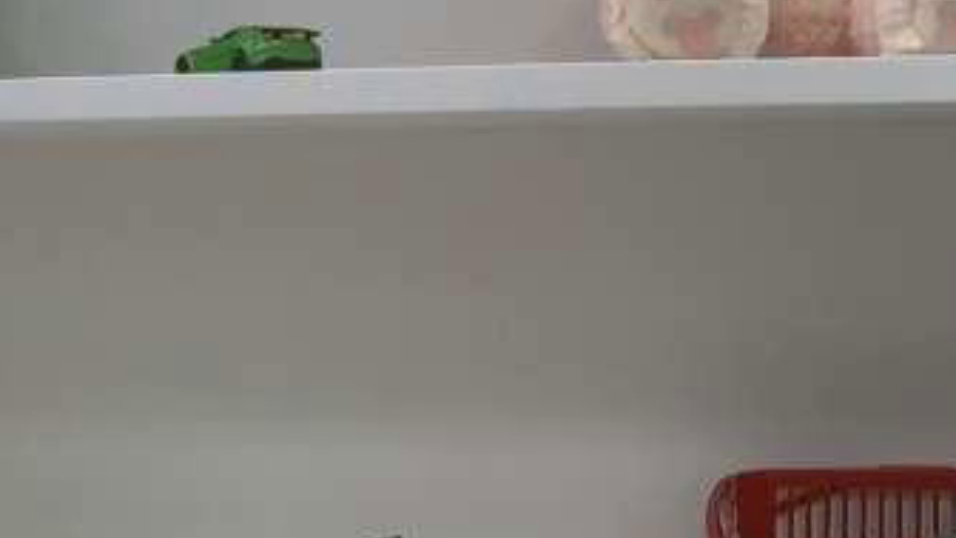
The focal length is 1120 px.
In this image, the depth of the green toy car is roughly 0.492 m.
